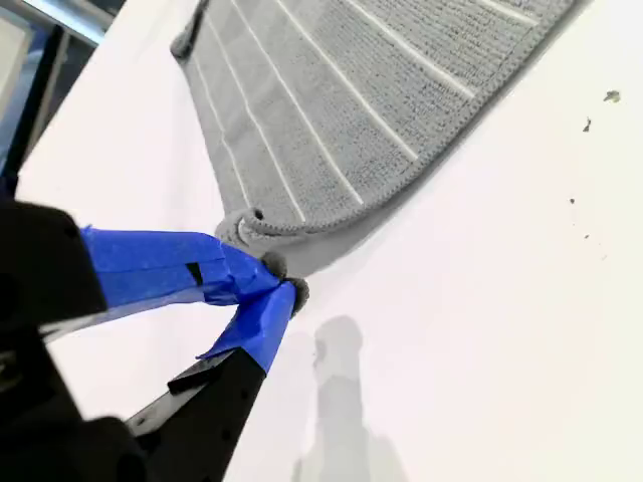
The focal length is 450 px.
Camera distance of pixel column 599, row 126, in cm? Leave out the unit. 11.7
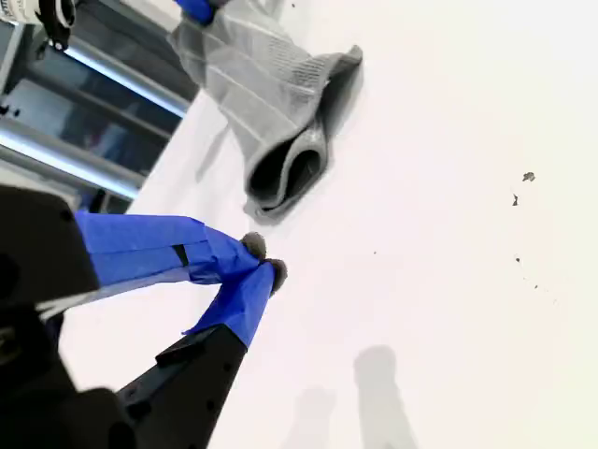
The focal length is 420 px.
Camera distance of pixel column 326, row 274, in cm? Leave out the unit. 21.6
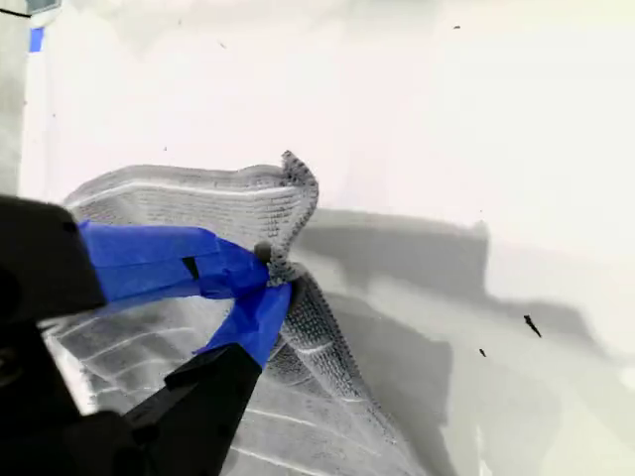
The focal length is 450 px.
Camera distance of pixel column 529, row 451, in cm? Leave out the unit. 16.9
